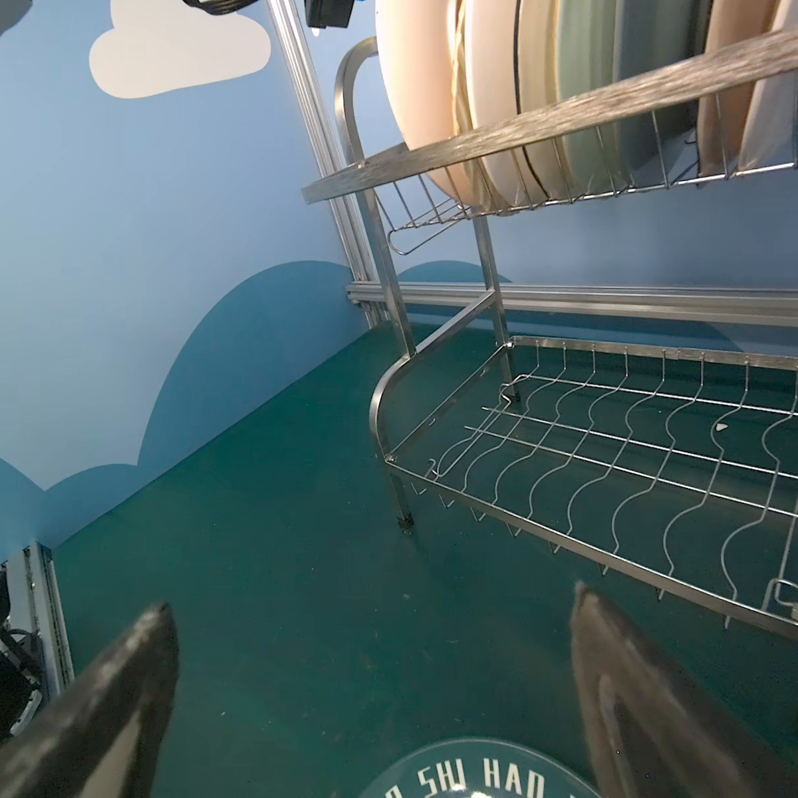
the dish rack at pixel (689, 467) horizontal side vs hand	right
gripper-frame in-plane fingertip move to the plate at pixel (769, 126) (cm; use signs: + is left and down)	[-17.4, -8.7]
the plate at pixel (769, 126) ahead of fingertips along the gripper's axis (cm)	14.7
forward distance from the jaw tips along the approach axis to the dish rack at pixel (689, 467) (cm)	26.9
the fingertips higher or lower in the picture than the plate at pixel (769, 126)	lower
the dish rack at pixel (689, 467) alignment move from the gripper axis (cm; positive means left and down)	[-30.9, 18.1]
